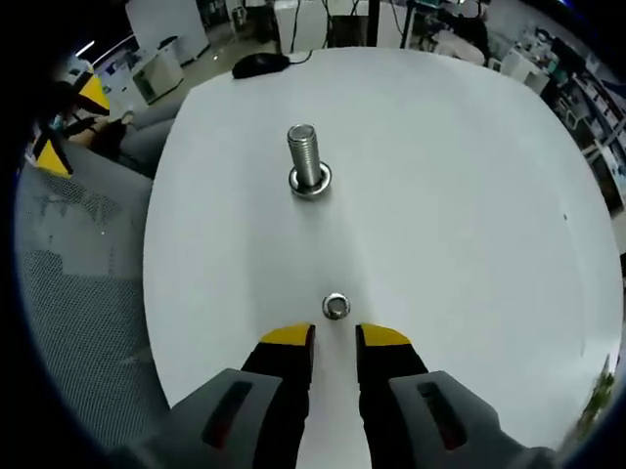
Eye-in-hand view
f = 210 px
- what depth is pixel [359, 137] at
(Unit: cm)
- Its depth is about 20.1 cm.
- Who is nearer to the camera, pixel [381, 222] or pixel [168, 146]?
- Should be pixel [381, 222].
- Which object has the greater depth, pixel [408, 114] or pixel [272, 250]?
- Pixel [408, 114], by depth.
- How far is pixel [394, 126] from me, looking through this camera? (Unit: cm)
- Depth: 20.8 cm.
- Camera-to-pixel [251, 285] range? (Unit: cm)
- Depth: 15.2 cm.
